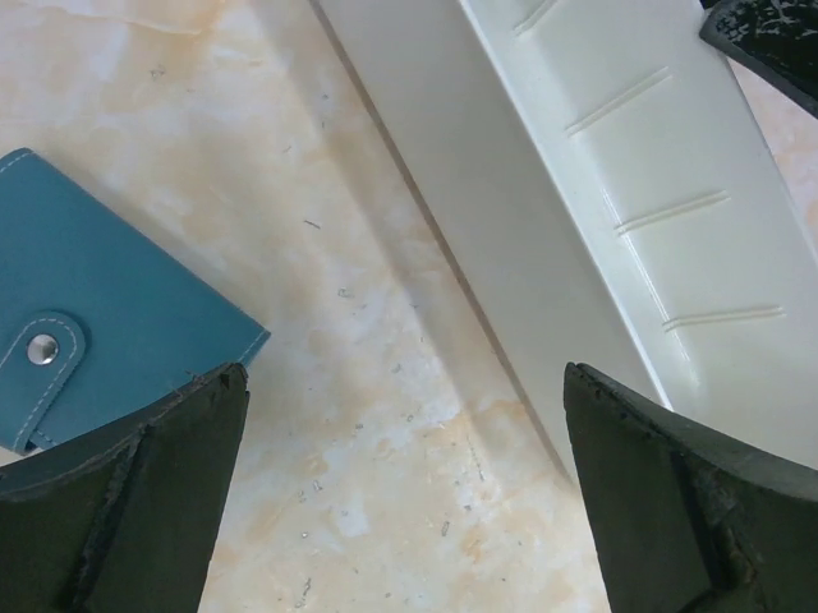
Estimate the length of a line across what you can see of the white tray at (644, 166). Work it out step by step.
True size ~ 12.3 cm
Edges: (476, 299), (765, 144)
Size in the image = sqrt((765 - 476)**2 + (299 - 144)**2) = 328 px
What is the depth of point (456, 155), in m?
0.18
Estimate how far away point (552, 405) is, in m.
0.21
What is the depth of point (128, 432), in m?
0.10
